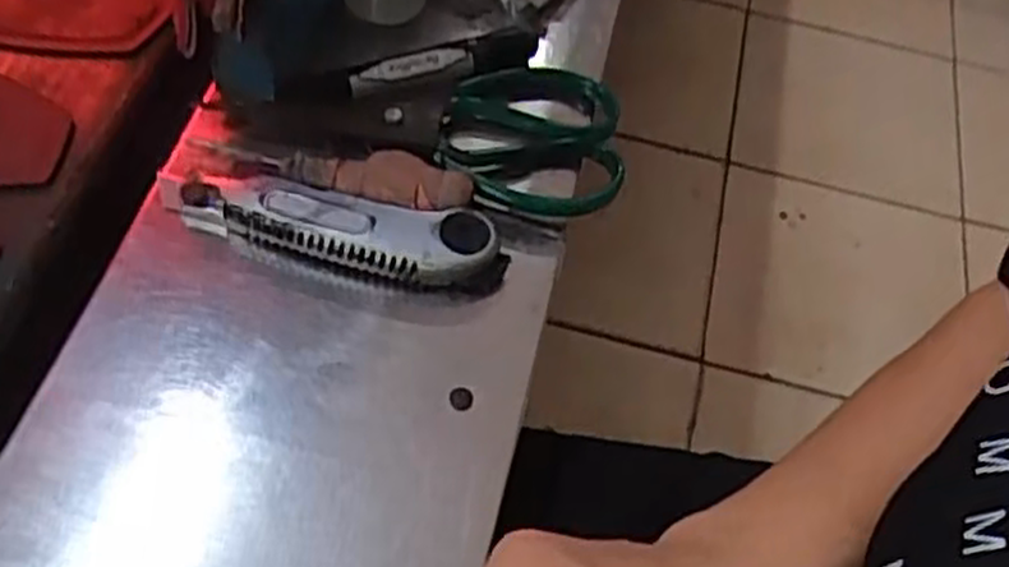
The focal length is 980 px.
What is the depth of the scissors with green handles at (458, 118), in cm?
53.7
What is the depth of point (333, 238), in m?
0.463
